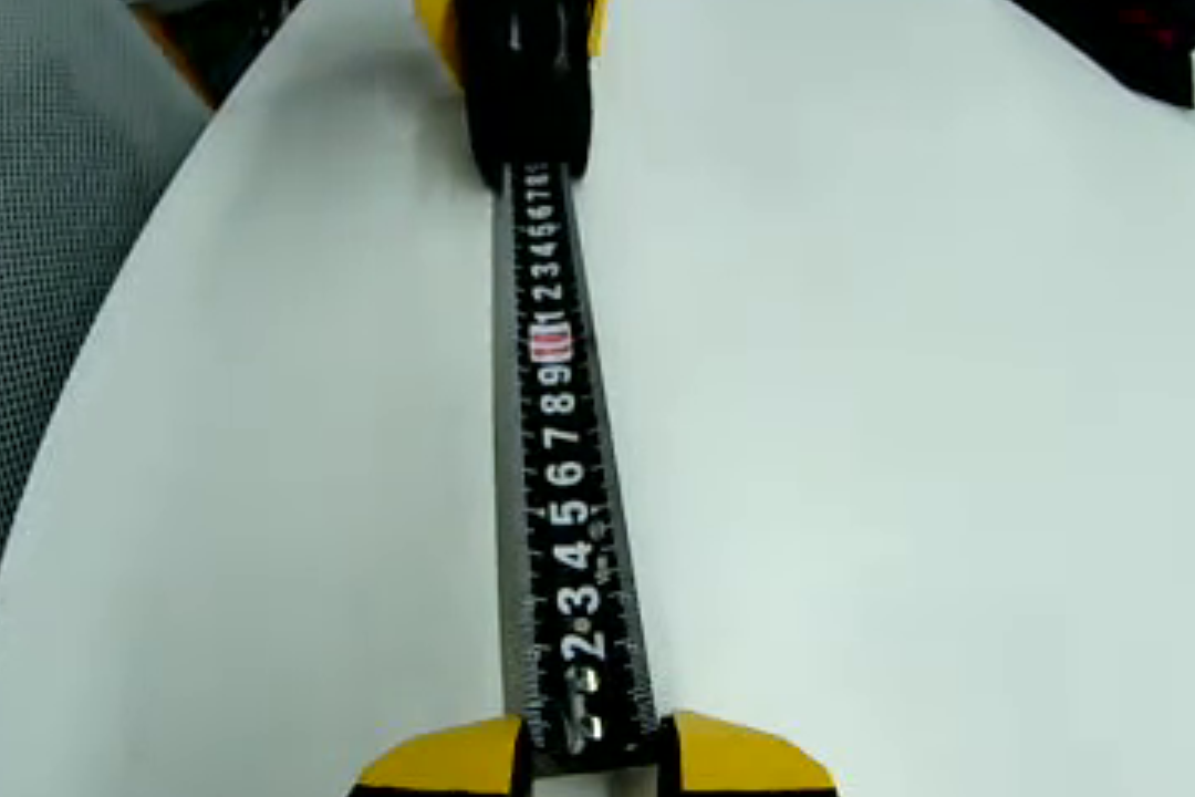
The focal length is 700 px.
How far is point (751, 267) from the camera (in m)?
0.22
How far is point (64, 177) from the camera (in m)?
0.24
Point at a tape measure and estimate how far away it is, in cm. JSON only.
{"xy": [575, 639], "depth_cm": 12.7}
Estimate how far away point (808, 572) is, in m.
0.15
